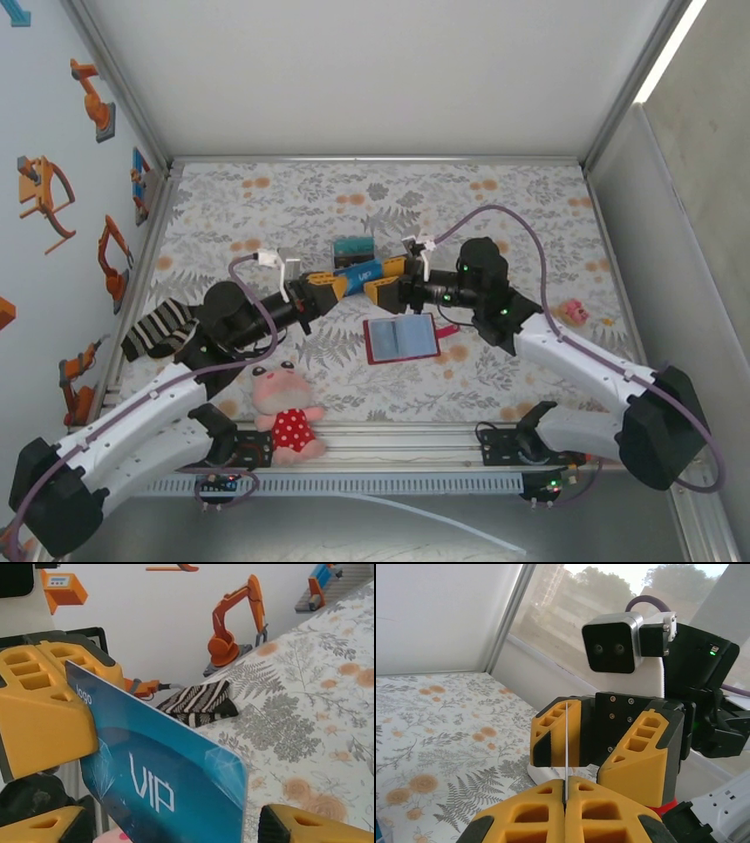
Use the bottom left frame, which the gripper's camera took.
fingertip-to-card at (155,794) lateral offset = Left by 0.5 centimetres
EE-frame vertical error the card at (155,794) = Up by 0.8 centimetres
